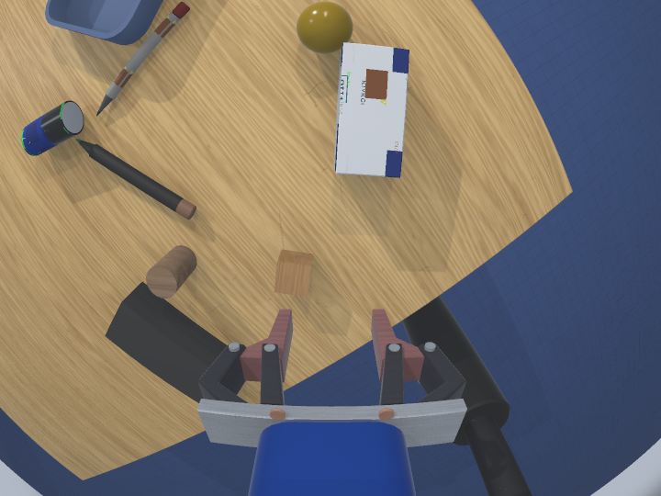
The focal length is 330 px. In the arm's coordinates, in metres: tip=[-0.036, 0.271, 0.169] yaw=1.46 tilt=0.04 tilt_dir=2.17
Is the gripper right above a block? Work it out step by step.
Block: pixel (293, 273)
Spot straight below the gripper: (327, 242)
Gap right in the picture ≈ -0.027 m
Gap up in the picture ≈ -0.015 m
Picture right, in the arm's axes = (cos(yaw), sin(yaw)) = (cos(1.46), sin(1.46)) = (0.111, 0.994)
Picture up, in the arm's axes = (-sin(yaw), cos(yaw)) = (-0.994, 0.111)
Move = gap right · picture right + gap up · picture up = -0.027 · (0.111, 0.994) + (-0.015) · (-0.994, 0.111) = (0.012, -0.029) m
Goal = tip + move = (-0.036, 0.271) + (0.012, -0.029) = (-0.024, 0.242) m
Length of the move = √(0.012² + (-0.029)²) = 0.031 m
Lined up (within 0.02 m)? 0.031 ≥ 0.02, so no
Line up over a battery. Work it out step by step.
Battery: pixel (52, 128)
Spot straight below the gripper: (327, 242)
Gap right in the picture ≈ -0.233 m
Gap up in the picture ≈ 0.118 m
Picture right, in the arm's axes = (cos(yaw), sin(yaw)) = (cos(1.46), sin(1.46)) = (0.111, 0.994)
Picture up, in the arm's axes = (-sin(yaw), cos(yaw)) = (-0.994, 0.111)
Move = gap right · picture right + gap up · picture up = -0.233 · (0.111, 0.994) + 0.118 · (-0.994, 0.111) = (-0.143, -0.219) m
Goal = tip + move = (-0.036, 0.271) + (-0.143, -0.219) = (-0.179, 0.052) m
Length of the move = √((-0.143)² + (-0.219)²) = 0.262 m
Lined up before the move (within 0.02 m)? 0.262 ≥ 0.02, so no
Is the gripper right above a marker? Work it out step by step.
Marker: pixel (140, 180)
Spot straight below the gripper: (327, 242)
Gap right in the picture ≈ -0.155 m
Gap up in the picture ≈ 0.060 m
Picture right, in the arm's axes = (cos(yaw), sin(yaw)) = (cos(1.46), sin(1.46)) = (0.111, 0.994)
Picture up, in the arm's axes = (-sin(yaw), cos(yaw)) = (-0.994, 0.111)
Move = gap right · picture right + gap up · picture up = -0.155 · (0.111, 0.994) + 0.060 · (-0.994, 0.111) = (-0.077, -0.147) m
Goal = tip + move = (-0.036, 0.271) + (-0.077, -0.147) = (-0.113, 0.124) m
Length of the move = √((-0.077)² + (-0.147)²) = 0.166 m
Lined up (within 0.02 m)? 0.166 ≥ 0.02, so no
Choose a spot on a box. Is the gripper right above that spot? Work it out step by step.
Box: pixel (371, 110)
Spot straight below the gripper: (327, 242)
Gap right in the picture ≈ 0.027 m
Gap up in the picture ≈ 0.105 m
Picture right, in the arm's axes = (cos(yaw), sin(yaw)) = (cos(1.46), sin(1.46)) = (0.111, 0.994)
Picture up, in the arm's axes = (-sin(yaw), cos(yaw)) = (-0.994, 0.111)
Move = gap right · picture right + gap up · picture up = 0.027 · (0.111, 0.994) + 0.105 · (-0.994, 0.111) = (-0.101, 0.038) m
Goal = tip + move = (-0.036, 0.271) + (-0.101, 0.038) = (-0.137, 0.309) m
Length of the move = √((-0.101)² + 0.038²) = 0.108 m
Lined up (within 0.02 m)? 0.108 ≥ 0.02, so no
